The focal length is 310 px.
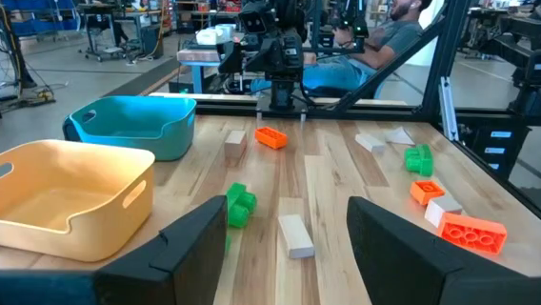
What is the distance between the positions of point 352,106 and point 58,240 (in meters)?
0.685

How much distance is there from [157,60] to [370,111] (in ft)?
14.863

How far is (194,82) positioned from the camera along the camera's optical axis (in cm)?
185.5

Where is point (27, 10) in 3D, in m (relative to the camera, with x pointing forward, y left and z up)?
(4.085, 3.275, 1.915)

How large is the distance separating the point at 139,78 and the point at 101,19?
118.8 centimetres

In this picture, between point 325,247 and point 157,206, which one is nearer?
point 325,247

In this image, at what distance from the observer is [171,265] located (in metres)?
0.060

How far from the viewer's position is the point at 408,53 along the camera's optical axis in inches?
27.89

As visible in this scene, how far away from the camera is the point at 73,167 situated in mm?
439

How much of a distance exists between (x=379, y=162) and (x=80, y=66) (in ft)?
17.370

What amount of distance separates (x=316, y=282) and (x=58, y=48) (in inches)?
250.62

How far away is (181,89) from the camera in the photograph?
101.88 inches

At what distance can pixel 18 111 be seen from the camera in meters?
3.146

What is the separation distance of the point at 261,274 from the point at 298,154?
0.298 metres

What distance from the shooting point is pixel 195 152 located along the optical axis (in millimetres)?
588

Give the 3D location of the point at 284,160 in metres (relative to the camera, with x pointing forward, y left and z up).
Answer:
(0.570, -0.025, -0.015)

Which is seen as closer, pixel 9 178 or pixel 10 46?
pixel 9 178

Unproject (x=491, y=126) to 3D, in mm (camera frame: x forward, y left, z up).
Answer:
(757, -541, 64)

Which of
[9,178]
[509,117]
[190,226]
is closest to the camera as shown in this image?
[190,226]

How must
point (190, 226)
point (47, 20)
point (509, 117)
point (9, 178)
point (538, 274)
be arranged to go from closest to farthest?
1. point (190, 226)
2. point (538, 274)
3. point (9, 178)
4. point (509, 117)
5. point (47, 20)

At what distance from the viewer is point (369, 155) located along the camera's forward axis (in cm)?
59.3

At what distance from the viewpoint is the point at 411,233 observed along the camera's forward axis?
0.256 feet
